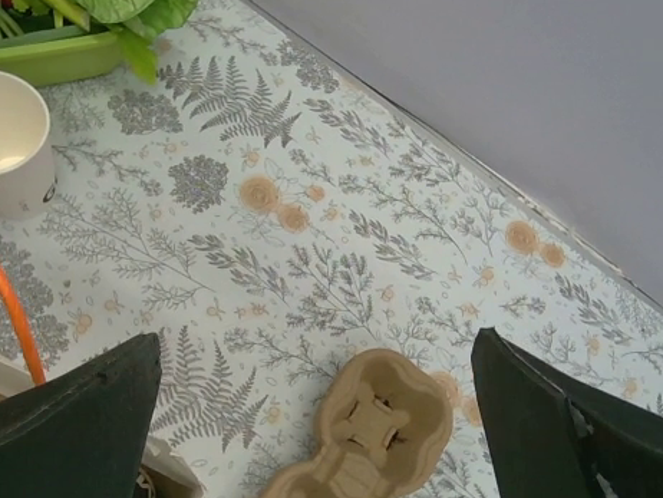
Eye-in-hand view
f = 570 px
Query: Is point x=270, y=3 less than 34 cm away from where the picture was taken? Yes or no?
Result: no
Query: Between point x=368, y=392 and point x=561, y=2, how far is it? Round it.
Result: 37 cm
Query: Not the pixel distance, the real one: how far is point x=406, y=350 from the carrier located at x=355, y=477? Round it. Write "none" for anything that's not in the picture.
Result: 15 cm
